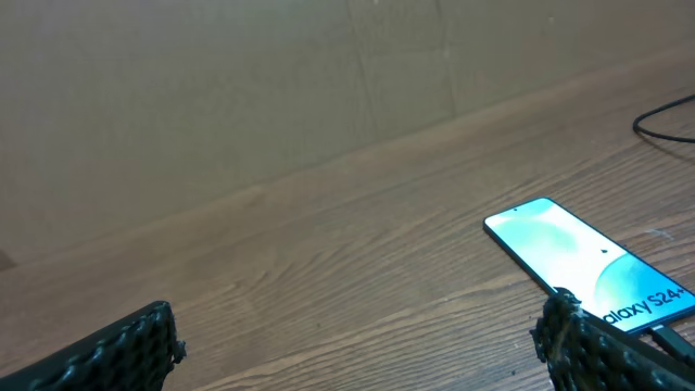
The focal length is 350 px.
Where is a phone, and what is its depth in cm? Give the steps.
Position in the image: (568, 255)
Edges: (501, 213), (665, 322)
Apparent size = √((665 - 501)² + (322 - 213)²) = 197 px
True size ≈ 15.5 cm
Depth = focal length · true size / apparent size = 350 · 15.5 / 197 = 27.5 cm
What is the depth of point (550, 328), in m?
0.088
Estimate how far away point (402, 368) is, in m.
0.259
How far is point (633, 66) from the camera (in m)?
0.617
